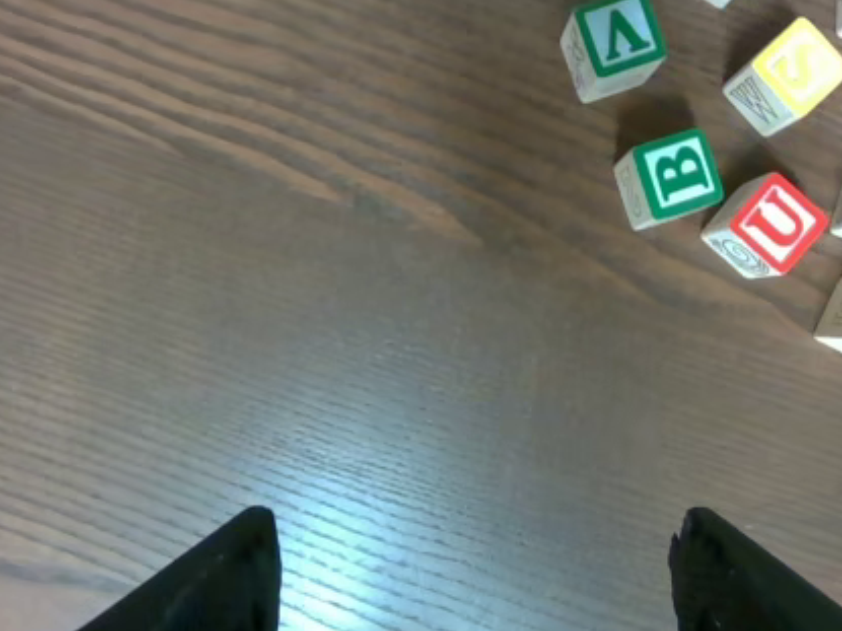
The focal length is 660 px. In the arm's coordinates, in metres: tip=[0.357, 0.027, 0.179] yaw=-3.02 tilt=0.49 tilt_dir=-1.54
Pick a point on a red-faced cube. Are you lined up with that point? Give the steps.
Red-faced cube: at (765, 228)
Where the gripper would land: (445, 406)
Offset right in the picture ~ 0.123 m
Offset up in the picture ~ 0.074 m
Picture right, in the arm's axes = (cos(yaw), sin(yaw)) = (cos(-3.02), sin(-3.02)) = (-0.993, -0.121)
Picture up, in the arm's axes = (-sin(yaw), cos(yaw)) = (0.121, -0.993)
Move = offset right * picture right + offset up * picture up = 0.123 * (-0.993, -0.121) + 0.074 * (0.121, -0.993) = (-0.113, -0.088) m
New position = tip + move = (0.357, 0.027) + (-0.113, -0.088) = (0.244, -0.061) m
Distance to move = sqrt((-0.113)**2 + (-0.088)**2) = 0.143 m
Lined up (within 0.02 m)? 0.143 >= 0.02, so no
